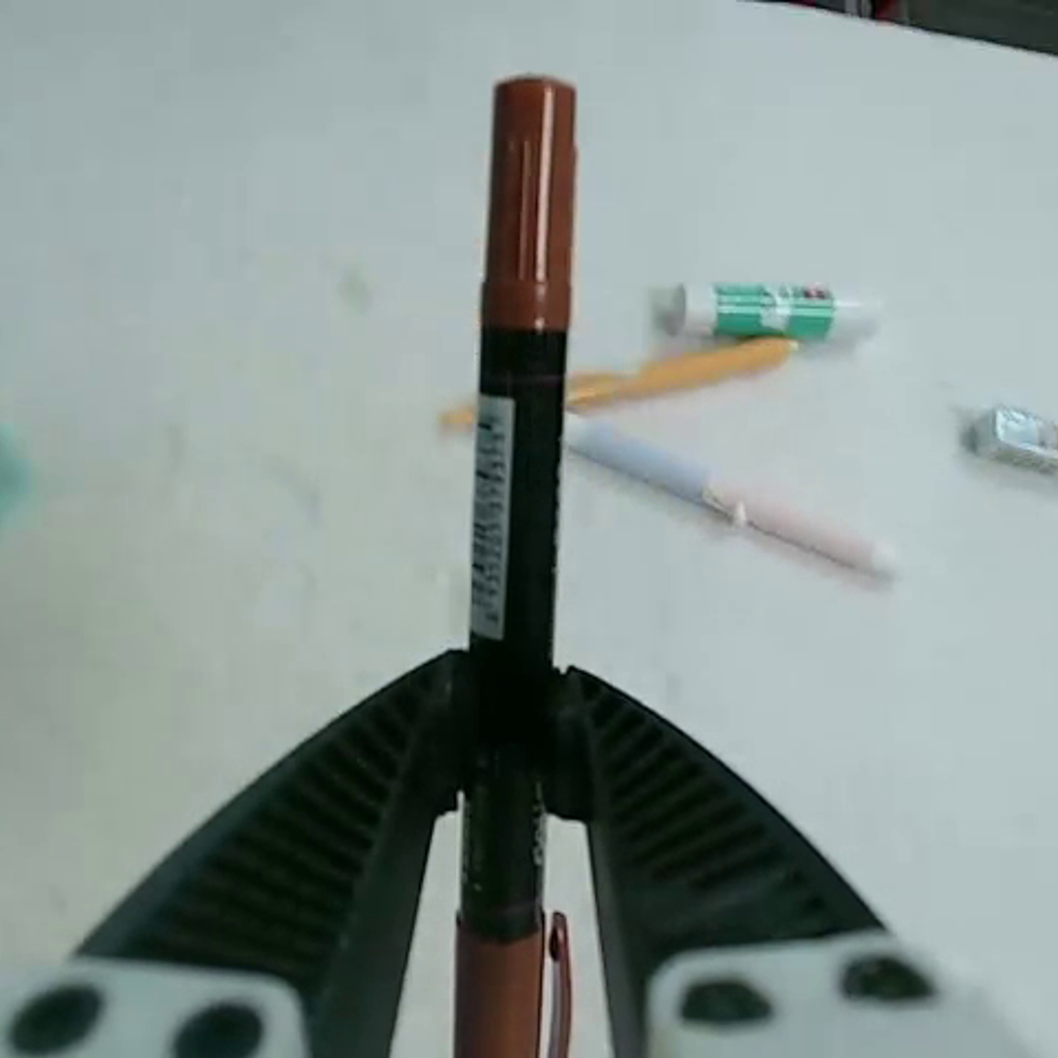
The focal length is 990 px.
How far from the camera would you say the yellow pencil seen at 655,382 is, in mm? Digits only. 377
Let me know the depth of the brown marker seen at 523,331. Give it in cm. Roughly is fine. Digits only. 11
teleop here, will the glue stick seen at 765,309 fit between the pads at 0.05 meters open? Yes.
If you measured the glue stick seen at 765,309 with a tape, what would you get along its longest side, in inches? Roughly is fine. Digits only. 3
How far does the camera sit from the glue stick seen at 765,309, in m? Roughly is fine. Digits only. 0.38
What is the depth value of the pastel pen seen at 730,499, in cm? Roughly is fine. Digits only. 36
